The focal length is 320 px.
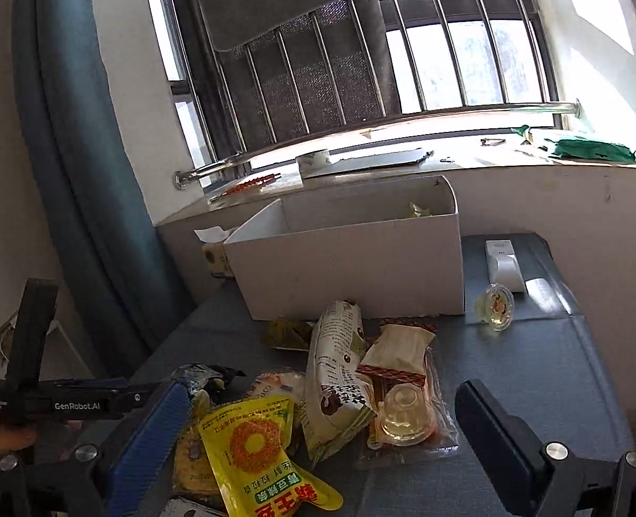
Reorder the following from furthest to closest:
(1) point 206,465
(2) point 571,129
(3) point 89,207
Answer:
(2) point 571,129
(3) point 89,207
(1) point 206,465

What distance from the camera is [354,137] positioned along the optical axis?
3.211ft

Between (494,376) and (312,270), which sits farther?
(312,270)

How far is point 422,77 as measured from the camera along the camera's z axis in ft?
2.686

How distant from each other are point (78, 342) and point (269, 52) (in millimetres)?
1173

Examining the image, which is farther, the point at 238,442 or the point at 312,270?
the point at 312,270

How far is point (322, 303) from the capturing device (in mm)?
389

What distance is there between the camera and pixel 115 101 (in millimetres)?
702

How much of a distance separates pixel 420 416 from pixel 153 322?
29.32 inches

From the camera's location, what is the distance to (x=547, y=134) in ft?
1.831

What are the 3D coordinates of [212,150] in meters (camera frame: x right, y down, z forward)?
(-0.385, -0.404, 1.101)

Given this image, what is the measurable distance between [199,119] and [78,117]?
55.9 centimetres

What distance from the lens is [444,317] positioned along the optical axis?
1.132 feet

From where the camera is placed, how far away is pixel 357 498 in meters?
0.180

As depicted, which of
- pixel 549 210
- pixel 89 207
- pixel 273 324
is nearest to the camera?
pixel 273 324

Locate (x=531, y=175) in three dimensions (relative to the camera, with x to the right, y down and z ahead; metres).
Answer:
(0.359, -0.150, 0.452)

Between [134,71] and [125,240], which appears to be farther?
[134,71]

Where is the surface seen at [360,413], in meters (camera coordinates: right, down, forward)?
(0.028, 0.102, 0.196)

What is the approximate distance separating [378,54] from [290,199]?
0.622 meters

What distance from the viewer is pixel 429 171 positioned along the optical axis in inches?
20.53

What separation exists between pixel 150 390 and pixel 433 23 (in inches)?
41.80

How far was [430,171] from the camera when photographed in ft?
1.704

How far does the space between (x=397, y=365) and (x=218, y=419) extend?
0.158 metres
